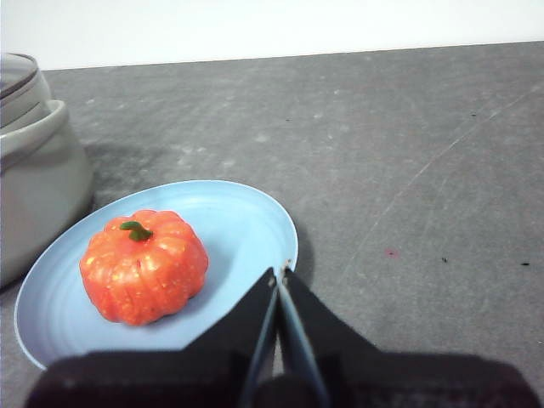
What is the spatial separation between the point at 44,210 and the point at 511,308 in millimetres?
340

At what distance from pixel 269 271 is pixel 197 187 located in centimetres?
25.2

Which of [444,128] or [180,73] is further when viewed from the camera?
[180,73]

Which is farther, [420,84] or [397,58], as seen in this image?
[397,58]

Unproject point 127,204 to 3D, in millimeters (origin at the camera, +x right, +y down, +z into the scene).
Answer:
(-138, 1, 351)

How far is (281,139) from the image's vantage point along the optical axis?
0.46 m

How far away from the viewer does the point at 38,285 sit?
28.3 centimetres

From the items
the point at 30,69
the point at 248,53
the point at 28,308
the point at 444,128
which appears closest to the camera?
the point at 28,308

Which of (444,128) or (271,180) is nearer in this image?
(271,180)

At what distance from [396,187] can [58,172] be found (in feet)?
0.95

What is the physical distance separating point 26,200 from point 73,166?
2.20 inches

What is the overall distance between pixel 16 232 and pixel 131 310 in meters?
0.12

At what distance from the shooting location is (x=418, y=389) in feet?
0.17

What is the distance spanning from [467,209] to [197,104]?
423 millimetres

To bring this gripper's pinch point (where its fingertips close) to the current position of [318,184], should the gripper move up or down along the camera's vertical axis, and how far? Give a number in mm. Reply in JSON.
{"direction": "up", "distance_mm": 45}

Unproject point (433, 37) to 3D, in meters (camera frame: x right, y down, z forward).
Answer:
(0.272, -0.290, 0.675)

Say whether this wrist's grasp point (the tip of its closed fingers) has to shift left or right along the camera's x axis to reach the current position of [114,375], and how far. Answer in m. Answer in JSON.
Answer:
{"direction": "left", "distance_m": 0.022}

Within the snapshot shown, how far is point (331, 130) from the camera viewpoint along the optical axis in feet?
1.53

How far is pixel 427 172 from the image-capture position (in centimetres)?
36.9

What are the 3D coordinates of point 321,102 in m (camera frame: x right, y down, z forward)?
(0.060, -0.142, 0.540)

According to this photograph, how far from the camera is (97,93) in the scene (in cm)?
69.6

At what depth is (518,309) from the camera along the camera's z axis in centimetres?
24.0

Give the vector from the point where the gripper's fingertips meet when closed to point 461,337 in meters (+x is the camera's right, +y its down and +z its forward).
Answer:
(0.110, 0.054, 0.097)

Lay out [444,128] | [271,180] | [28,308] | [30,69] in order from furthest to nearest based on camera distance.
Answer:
[444,128] → [271,180] → [30,69] → [28,308]

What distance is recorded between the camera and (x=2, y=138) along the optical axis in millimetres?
247

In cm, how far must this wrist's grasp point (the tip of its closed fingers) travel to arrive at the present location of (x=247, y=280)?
15.4

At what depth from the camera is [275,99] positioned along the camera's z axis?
1.873 ft
